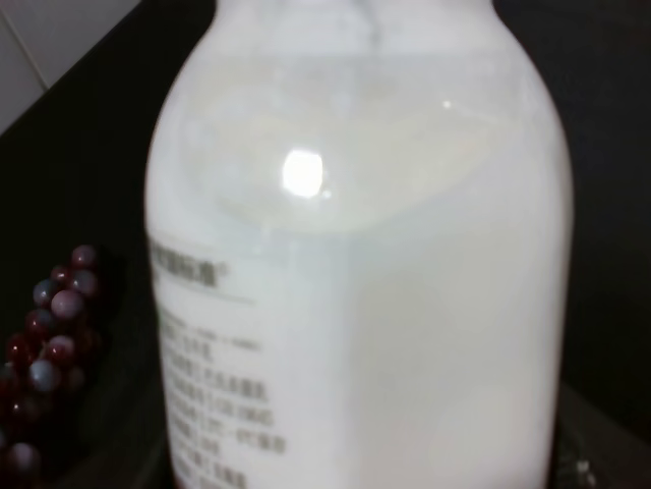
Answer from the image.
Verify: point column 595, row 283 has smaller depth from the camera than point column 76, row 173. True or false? True.
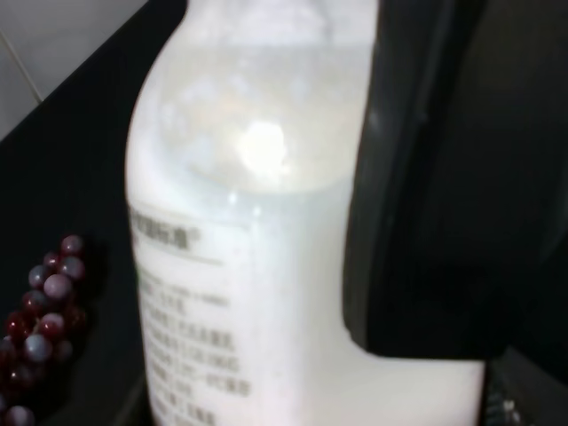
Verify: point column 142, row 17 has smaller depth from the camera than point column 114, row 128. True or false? False.
